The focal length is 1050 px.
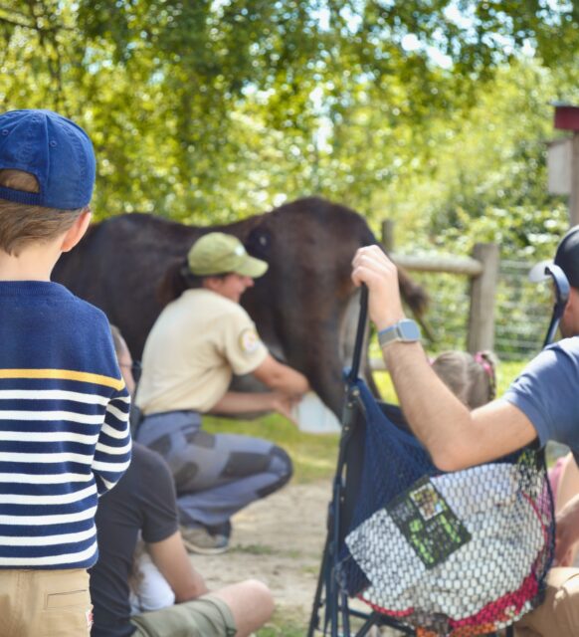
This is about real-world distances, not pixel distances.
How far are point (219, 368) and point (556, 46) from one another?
13.9 ft

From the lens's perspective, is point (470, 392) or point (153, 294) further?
point (153, 294)

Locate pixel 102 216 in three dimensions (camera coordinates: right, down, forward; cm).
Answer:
(-165, -90, 932)

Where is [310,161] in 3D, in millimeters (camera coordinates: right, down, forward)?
(284, -2078, 13969)

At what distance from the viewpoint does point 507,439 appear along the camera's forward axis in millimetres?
2086

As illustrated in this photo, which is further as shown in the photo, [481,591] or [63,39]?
[63,39]

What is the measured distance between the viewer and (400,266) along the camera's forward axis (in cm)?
734

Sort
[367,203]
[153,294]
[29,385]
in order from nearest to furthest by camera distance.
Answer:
[29,385], [153,294], [367,203]

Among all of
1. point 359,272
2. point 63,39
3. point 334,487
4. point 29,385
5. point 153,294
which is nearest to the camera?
point 29,385

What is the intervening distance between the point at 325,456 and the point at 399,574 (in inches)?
196

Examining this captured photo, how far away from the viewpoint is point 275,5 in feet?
23.3

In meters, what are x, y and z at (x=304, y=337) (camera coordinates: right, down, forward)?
(0.09, 0.12, 6.41)

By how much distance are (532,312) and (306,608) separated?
647 centimetres

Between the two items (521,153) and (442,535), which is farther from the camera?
(521,153)

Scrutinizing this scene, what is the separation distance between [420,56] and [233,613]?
643 cm

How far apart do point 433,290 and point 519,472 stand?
22.7ft

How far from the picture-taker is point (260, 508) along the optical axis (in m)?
5.85

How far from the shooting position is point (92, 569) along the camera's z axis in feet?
8.16

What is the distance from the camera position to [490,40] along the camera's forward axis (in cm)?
789

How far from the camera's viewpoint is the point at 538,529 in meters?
2.49

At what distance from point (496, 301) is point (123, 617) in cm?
715

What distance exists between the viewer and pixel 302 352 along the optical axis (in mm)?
6395

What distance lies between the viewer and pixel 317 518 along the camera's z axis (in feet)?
18.6
